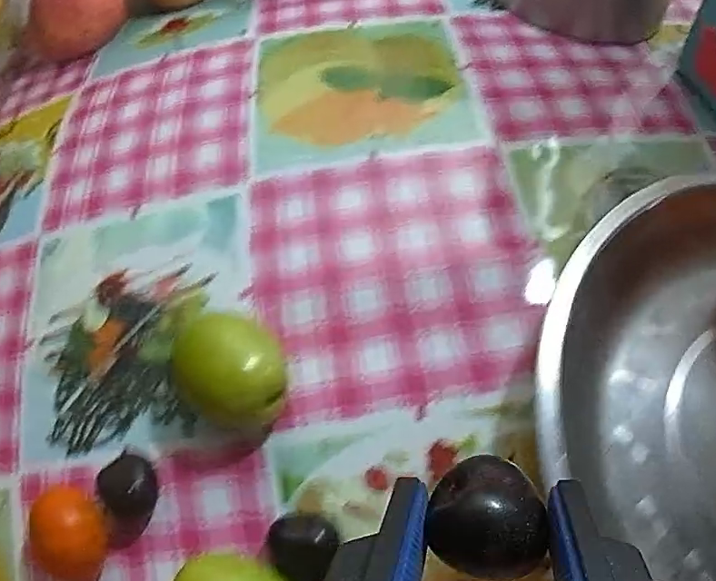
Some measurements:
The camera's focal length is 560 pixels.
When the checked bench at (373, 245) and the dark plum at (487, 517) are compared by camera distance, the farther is the checked bench.
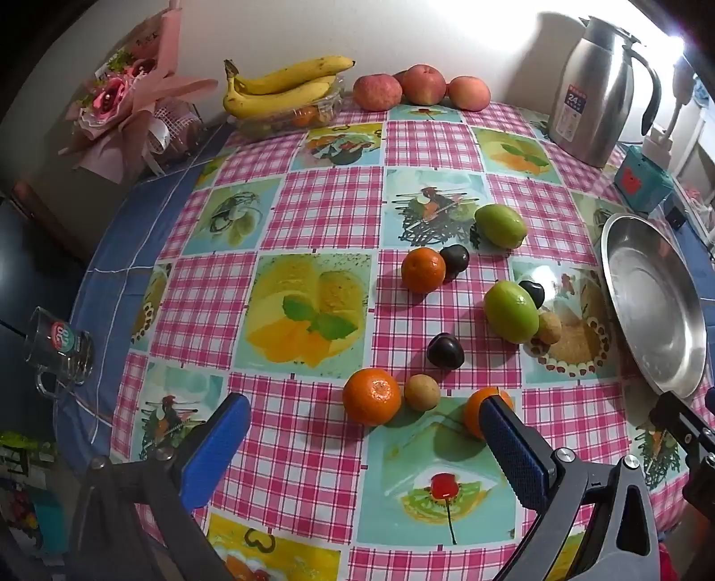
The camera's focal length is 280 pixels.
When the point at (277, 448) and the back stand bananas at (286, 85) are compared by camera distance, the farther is the back stand bananas at (286, 85).
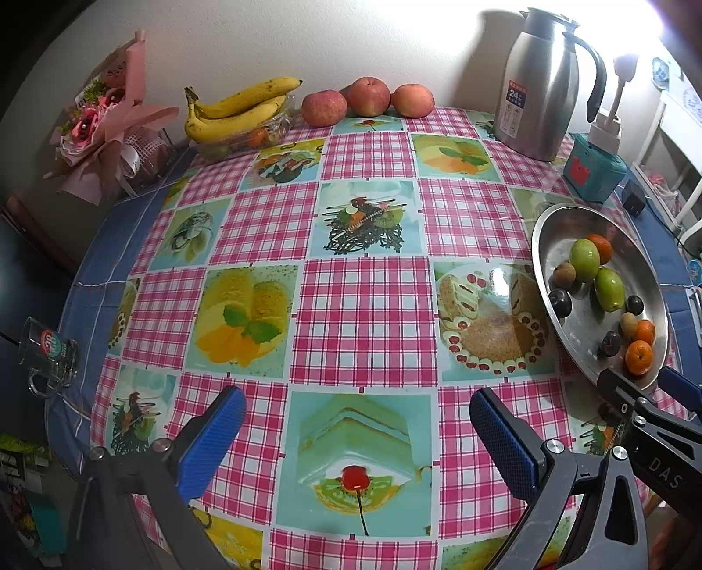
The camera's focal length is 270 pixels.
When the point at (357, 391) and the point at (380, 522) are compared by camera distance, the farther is the point at (357, 391).
